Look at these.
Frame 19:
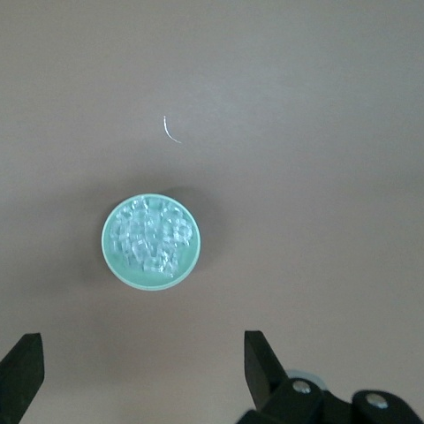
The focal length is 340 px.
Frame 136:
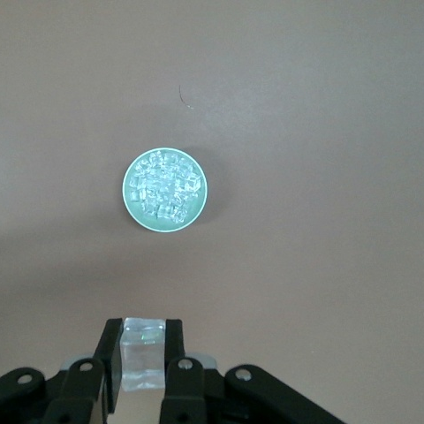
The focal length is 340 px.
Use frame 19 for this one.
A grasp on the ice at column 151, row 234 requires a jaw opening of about 10.3 cm.
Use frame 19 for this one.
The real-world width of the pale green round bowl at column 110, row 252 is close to 13.3 cm.
